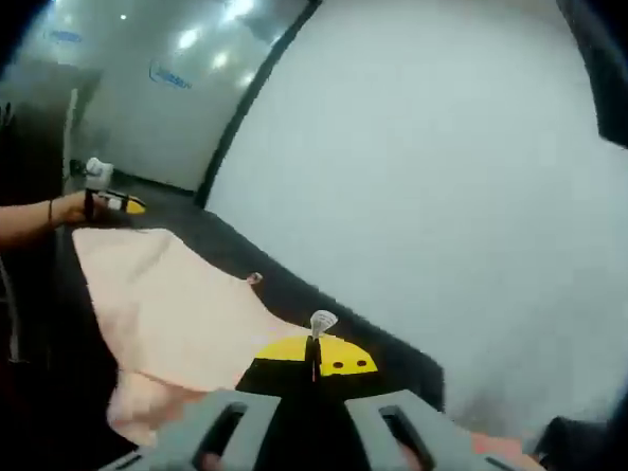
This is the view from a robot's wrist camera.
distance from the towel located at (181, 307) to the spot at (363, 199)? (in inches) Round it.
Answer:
Roughly 22 inches.
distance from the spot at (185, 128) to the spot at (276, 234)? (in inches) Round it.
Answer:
Roughly 27 inches.
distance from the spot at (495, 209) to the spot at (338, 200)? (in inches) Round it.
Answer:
Roughly 19 inches.
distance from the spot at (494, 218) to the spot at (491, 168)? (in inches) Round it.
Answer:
Roughly 6 inches.
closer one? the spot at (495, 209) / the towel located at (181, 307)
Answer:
The towel located at (181, 307) is closer.
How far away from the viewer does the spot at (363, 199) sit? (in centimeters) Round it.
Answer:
It's roughly 67 centimeters from the lens.
